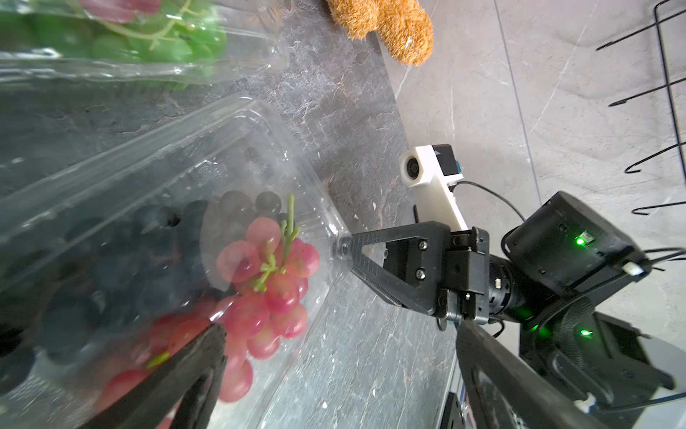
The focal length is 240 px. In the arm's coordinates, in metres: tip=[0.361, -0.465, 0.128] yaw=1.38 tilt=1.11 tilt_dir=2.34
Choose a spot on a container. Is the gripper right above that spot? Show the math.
Container: at (229, 148)
Where the gripper would land: (262, 330)
Gap right in the image ≈ -0.018 m
Gap up in the image ≈ 0.119 m
Image right, in the arm's axes = (cos(yaw), sin(yaw)) = (cos(1.38), sin(1.38)) = (0.190, 0.982)
Image up, in the arm's axes = (-sin(yaw), cos(yaw)) = (-0.982, 0.190)
Move = gap right · image right + gap up · image up = -0.018 · (0.190, 0.982) + 0.119 · (-0.982, 0.190) = (-0.120, 0.005) m
Target = tip + move = (0.361, -0.465) + (-0.120, 0.005) = (0.241, -0.460) m
Length of the move = √((-0.120)² + 0.005²) = 0.120 m
Lined up (within 0.02 m)? 0.120 ≥ 0.02, so no
